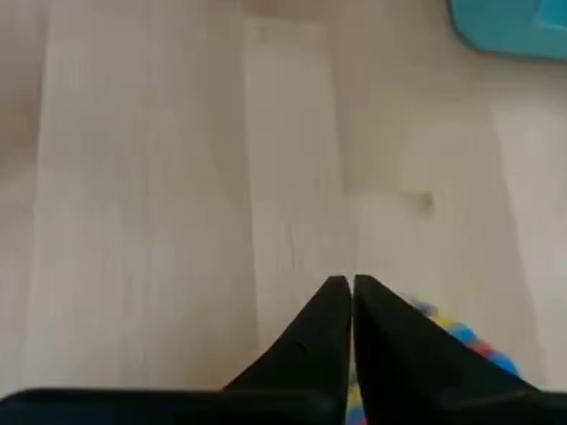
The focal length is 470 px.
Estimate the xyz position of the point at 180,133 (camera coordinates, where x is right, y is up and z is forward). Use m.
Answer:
(-0.049, 0.037, 0.225)

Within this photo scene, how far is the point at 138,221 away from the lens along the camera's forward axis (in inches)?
8.24

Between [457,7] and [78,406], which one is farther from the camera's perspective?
[457,7]

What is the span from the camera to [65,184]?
0.683ft

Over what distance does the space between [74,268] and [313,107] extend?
0.136 m

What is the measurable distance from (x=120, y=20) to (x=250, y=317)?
0.159 metres

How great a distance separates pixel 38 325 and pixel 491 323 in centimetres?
20.3

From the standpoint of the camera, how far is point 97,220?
206mm

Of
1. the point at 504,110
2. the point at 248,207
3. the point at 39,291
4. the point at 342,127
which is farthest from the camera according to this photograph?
the point at 504,110

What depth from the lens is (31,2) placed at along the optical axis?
0.754ft

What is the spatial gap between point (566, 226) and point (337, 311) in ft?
0.731

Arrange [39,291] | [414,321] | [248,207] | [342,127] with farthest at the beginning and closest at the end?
[342,127] > [248,207] > [39,291] > [414,321]

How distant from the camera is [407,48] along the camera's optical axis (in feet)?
0.869

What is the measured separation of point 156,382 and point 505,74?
0.828ft

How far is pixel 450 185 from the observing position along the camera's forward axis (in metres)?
0.244

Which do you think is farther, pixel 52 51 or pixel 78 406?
pixel 52 51

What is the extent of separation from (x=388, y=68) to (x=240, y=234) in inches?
4.99

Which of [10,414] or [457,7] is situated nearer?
[10,414]

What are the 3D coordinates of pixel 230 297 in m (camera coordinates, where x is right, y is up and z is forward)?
(-0.023, -0.037, 0.207)

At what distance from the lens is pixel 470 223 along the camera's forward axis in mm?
240

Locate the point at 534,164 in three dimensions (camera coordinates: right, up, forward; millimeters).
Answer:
(143, 28, 259)

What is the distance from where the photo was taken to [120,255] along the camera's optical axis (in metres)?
0.204

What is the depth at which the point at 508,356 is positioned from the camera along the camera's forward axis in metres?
0.223
